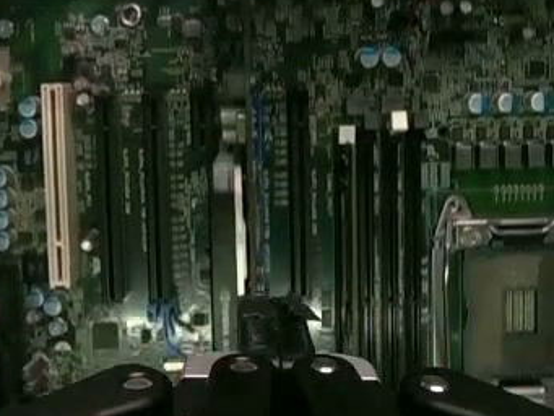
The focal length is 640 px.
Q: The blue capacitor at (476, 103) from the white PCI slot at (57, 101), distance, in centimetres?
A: 17 cm
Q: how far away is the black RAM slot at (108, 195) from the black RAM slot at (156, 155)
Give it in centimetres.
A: 3 cm
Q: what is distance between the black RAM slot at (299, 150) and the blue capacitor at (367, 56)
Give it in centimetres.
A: 5 cm
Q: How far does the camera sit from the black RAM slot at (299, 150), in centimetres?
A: 28 cm
